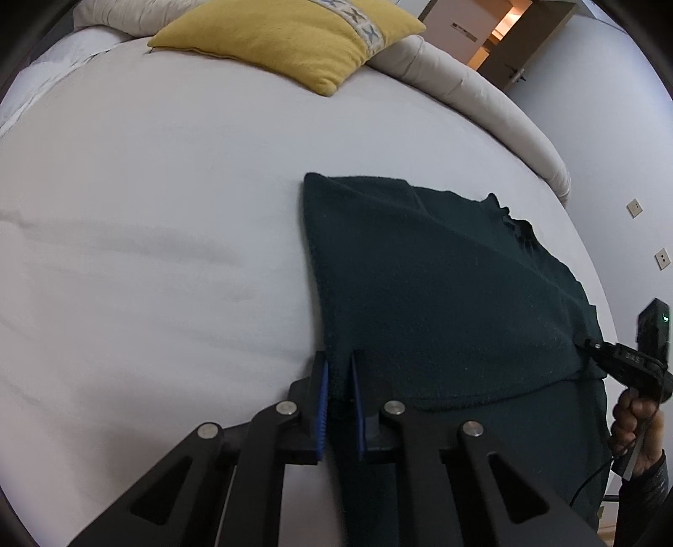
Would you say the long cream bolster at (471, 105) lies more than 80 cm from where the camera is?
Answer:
No.
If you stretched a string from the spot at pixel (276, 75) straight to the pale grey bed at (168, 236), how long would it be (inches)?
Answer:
12.3 in.
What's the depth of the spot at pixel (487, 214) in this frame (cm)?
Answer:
24.6 cm.
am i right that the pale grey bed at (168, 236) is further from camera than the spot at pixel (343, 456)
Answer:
Yes.
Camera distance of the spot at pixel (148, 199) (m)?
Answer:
0.122 m.
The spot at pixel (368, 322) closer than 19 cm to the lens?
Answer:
Yes.
